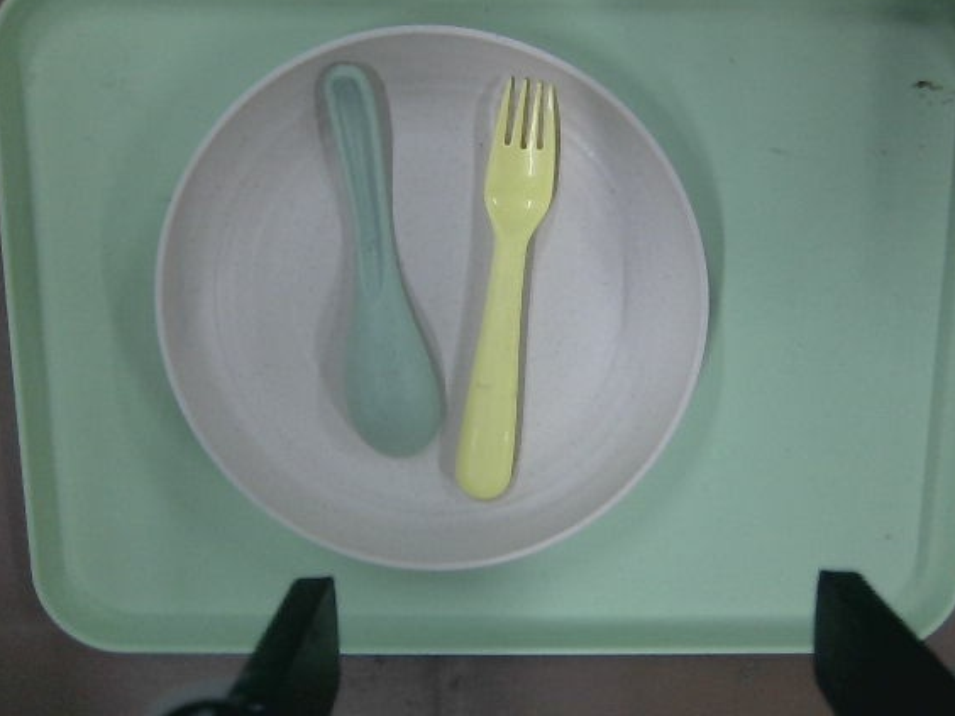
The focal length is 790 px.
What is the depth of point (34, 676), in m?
0.307
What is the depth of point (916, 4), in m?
0.269
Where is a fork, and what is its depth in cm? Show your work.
Location: (518, 187)
Opposite edges: (474, 497), (534, 79)
Span in the image = √((534 − 474)² + (497 − 79)²) = 422 px
Physical span ≈ 14.6 cm
Depth = focal length × physical span / span in the image = 790 × 14.6 / 422 = 27.3 cm
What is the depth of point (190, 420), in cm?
26.6
